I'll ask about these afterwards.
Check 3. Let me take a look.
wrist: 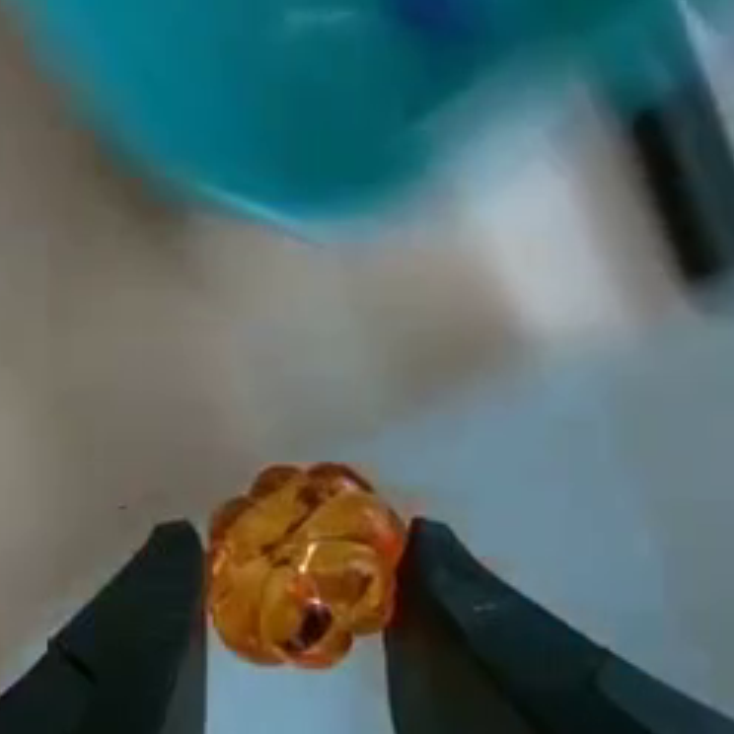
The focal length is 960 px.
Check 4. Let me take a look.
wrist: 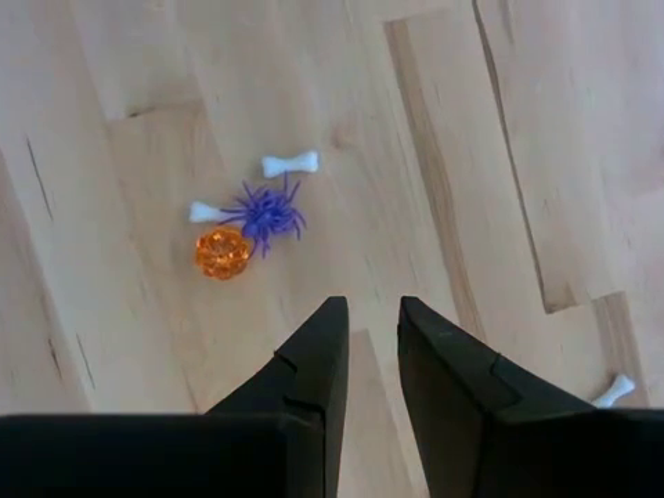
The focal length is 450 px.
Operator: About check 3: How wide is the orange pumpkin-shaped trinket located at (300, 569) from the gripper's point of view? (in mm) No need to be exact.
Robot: 20mm
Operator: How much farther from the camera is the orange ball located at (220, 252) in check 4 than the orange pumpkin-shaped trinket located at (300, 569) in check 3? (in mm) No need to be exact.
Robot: 98mm
